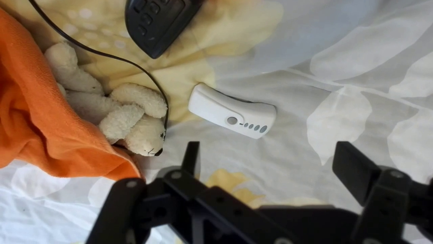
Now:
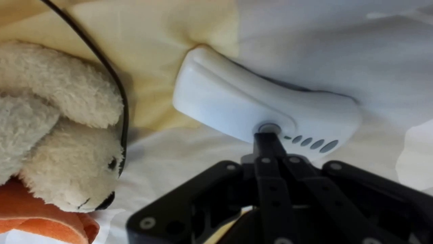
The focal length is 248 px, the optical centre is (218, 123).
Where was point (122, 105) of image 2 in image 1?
[167, 108]
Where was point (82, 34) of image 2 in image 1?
[154, 80]
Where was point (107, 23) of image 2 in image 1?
[164, 76]
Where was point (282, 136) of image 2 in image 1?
[238, 123]
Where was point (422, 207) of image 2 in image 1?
on the gripper
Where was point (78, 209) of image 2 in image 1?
[148, 153]
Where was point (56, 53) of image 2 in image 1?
[143, 87]
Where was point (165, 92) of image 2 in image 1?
[185, 103]
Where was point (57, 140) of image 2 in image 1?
[141, 122]
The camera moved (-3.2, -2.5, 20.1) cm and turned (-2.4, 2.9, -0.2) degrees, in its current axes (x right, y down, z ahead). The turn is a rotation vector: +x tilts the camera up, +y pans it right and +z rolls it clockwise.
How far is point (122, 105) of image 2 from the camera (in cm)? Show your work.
Same point in image 1: (167, 108)
Lens distortion: small
With the camera's turn undone = (167, 108) rotated by (2.4, -2.9, 0.2) degrees = (154, 97)
Parallax in x = 154 - 122 = 32 px
Pixels from centre = 154 - 218 = -64 px
Depth = (focal length × move right - pixels from centre × move ahead) / parallax = (248 × (-3.2) - (-64) × 20.1) / 32 = (-793.6 - (-1286.4)) / 32 = 492.8 / 32 = 15.4 cm
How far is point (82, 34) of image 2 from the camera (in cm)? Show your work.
Same point in image 1: (154, 80)
Lens distortion: small
With the camera's turn undone = (154, 80) rotated by (2.4, -2.9, 0.2) degrees = (140, 68)
Parallax in x = 140 - 82 = 58 px
Pixels from centre = 140 - 218 = -78 px
Depth = (focal length × move right - pixels from centre × move ahead) / parallax = (248 × (-3.2) - (-78) × 20.1) / 58 = (-793.6 - (-1567.8)) / 58 = 774.2 / 58 = 13.3 cm
